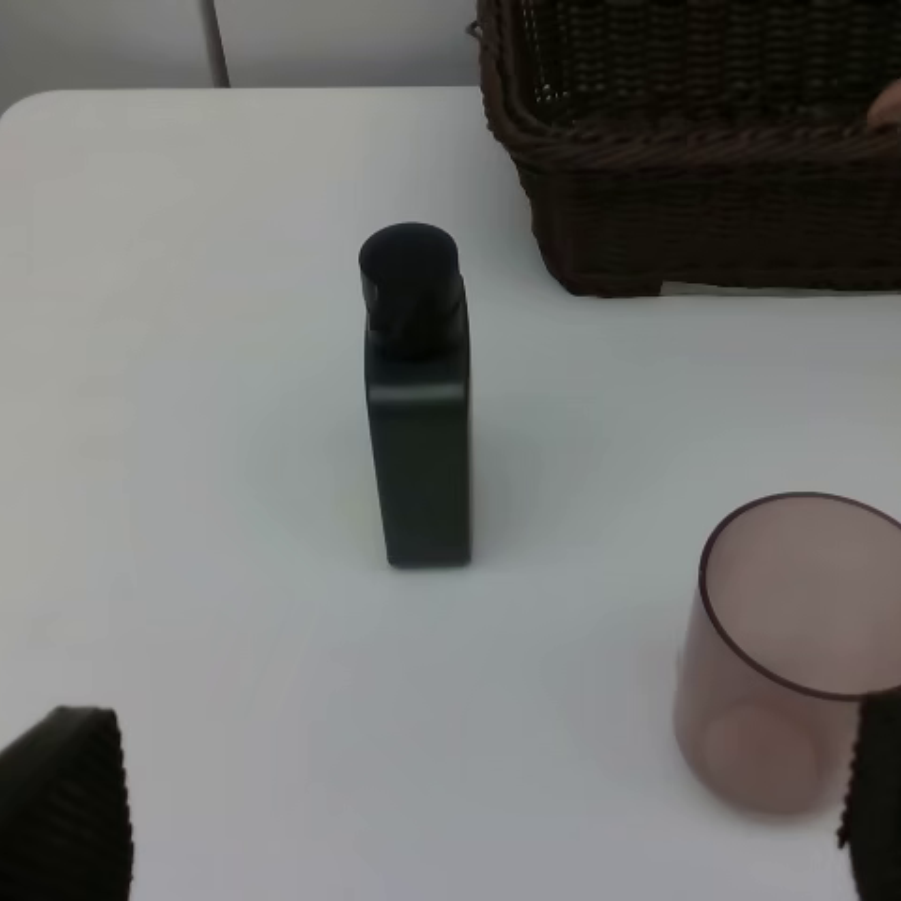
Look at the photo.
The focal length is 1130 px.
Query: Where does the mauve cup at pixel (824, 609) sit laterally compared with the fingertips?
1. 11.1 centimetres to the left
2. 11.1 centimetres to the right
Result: 2
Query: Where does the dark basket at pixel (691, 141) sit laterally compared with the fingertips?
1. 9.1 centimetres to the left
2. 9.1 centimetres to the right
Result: 2
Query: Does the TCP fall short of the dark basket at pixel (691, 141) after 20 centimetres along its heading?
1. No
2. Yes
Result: 2
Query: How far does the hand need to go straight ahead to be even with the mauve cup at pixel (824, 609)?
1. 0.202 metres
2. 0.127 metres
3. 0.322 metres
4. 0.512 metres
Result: 1
